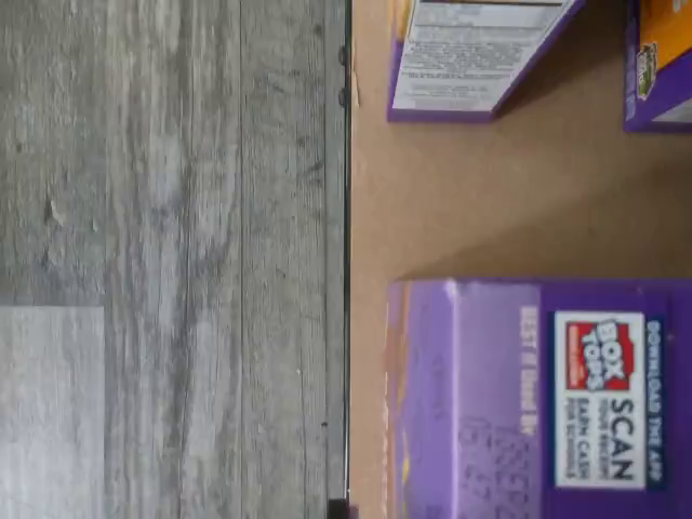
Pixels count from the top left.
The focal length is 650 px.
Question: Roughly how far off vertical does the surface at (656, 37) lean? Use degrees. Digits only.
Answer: 0

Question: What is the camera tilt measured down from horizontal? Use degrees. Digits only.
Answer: 88

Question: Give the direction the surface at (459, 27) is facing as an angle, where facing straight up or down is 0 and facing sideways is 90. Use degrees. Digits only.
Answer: 90

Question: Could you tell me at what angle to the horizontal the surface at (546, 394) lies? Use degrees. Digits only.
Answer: 2

